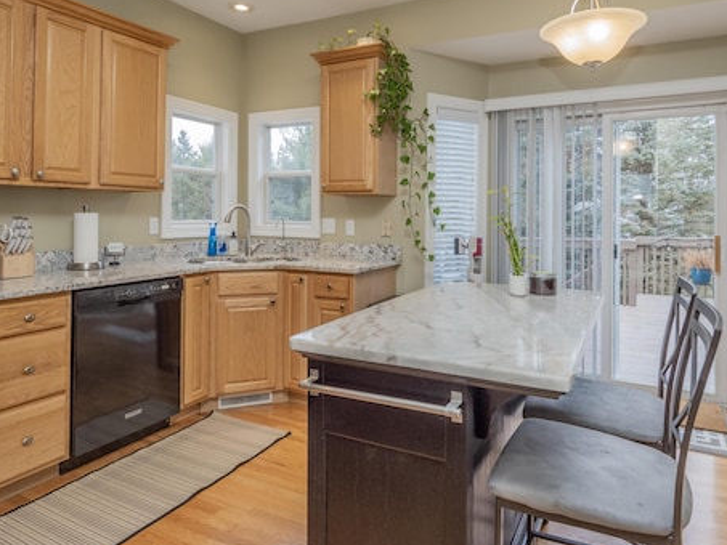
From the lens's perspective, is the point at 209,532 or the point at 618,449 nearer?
the point at 618,449

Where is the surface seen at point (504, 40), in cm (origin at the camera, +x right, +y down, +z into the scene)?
(99, -160, 386)

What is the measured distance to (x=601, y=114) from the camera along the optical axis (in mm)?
4033

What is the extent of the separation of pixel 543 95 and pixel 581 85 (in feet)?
0.94

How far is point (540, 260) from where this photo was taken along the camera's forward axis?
4169 millimetres

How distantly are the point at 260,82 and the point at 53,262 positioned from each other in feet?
7.43

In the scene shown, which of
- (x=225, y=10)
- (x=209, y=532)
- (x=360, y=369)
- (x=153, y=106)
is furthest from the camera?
(x=225, y=10)

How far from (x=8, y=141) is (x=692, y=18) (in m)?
3.93

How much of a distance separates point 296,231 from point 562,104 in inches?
90.9

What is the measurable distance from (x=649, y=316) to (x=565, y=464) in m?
3.08

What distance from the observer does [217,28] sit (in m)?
4.64

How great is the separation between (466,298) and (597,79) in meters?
2.62

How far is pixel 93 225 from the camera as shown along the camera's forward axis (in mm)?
3506

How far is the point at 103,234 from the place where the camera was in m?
3.81

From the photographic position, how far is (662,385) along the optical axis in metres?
2.09

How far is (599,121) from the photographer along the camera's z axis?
403 centimetres

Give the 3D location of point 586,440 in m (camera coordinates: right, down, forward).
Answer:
(0.65, 0.49, 1.51)

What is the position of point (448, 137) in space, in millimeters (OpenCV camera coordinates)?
(663, -1032, 4255)

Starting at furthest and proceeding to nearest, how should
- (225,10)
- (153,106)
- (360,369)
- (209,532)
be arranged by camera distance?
1. (225,10)
2. (153,106)
3. (209,532)
4. (360,369)

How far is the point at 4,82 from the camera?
9.65 ft

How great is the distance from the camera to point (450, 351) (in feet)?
4.33

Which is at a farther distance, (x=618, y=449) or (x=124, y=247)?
(x=124, y=247)

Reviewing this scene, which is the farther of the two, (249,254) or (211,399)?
(249,254)
